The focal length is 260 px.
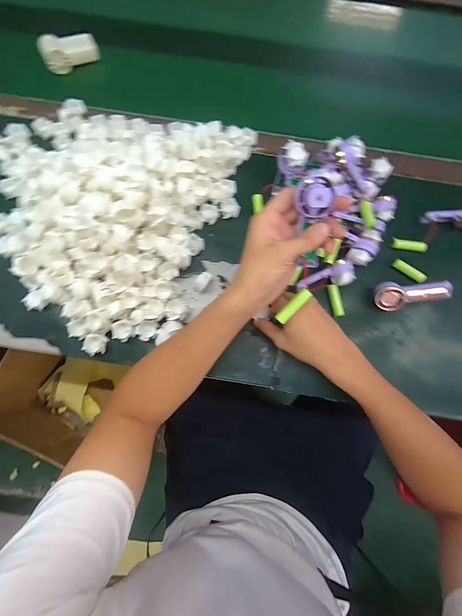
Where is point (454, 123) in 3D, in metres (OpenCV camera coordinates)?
(0.984, -0.811, 1.125)

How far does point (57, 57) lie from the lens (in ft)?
1.54

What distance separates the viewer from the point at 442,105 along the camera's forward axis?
1125 millimetres

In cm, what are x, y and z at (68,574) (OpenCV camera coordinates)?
(-11.8, 19.3, 18.5)

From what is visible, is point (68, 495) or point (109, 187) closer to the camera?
point (68, 495)

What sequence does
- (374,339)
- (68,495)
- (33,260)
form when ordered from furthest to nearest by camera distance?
(374,339)
(33,260)
(68,495)

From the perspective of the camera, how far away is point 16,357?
73.0cm

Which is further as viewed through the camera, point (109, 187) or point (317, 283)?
point (317, 283)

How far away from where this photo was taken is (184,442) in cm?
53.6

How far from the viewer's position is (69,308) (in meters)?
0.38

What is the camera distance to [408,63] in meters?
1.12

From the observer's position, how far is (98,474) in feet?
0.81

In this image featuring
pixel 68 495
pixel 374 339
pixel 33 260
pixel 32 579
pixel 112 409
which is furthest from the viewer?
pixel 374 339

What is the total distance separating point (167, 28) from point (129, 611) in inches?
37.61

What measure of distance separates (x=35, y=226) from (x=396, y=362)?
573 mm

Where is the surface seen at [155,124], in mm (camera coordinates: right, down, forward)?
(-130, -318, 442)

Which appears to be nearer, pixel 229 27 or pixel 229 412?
pixel 229 412

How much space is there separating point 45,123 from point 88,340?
383 millimetres

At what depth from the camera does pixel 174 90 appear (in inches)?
25.59

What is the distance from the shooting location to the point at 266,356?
39.2cm

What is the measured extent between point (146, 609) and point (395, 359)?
40.8cm

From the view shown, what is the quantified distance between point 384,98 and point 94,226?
5.513 feet

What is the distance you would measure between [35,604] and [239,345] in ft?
0.99
